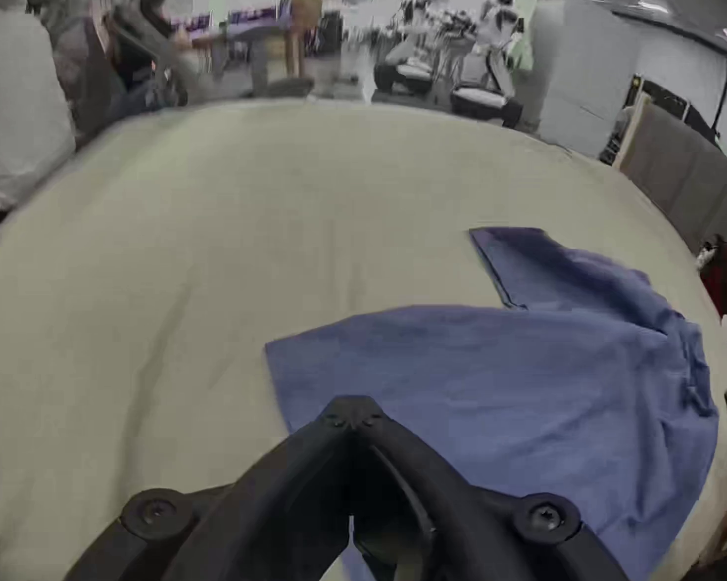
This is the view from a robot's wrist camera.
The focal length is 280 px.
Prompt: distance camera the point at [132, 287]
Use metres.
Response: About 0.231 m from the camera.

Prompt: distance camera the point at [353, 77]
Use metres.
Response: About 3.186 m from the camera.

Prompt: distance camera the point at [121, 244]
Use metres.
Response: About 0.272 m from the camera.

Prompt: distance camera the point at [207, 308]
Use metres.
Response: About 0.228 m from the camera.

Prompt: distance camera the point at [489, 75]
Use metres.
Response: About 2.197 m from the camera.

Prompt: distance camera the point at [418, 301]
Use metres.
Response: About 0.257 m from the camera.

